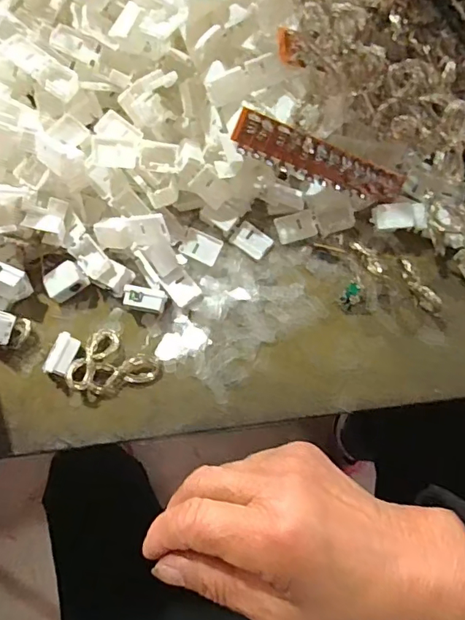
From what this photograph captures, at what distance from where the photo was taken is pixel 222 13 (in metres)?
0.31

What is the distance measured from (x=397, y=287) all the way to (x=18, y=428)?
0.889 ft

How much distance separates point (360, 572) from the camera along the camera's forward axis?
0.20m

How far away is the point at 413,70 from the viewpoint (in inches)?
12.01

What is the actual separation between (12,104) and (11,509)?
0.91 m

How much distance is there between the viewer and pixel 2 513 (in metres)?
0.98

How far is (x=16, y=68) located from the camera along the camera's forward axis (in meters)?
0.32

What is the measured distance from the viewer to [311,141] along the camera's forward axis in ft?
1.01

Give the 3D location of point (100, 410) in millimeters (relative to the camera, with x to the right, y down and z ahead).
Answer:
(-86, 65, 320)

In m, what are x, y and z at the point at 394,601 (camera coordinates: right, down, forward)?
(0.067, 0.120, 0.208)

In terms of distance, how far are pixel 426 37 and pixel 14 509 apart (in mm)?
1045

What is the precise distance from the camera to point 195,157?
320 mm

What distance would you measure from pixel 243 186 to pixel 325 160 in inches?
2.29

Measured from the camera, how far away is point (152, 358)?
0.33m

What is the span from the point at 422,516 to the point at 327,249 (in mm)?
179

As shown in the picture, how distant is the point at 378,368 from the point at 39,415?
225 millimetres

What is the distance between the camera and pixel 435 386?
0.33m

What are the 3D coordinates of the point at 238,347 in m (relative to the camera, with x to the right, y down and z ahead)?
(0.004, 0.025, 0.330)
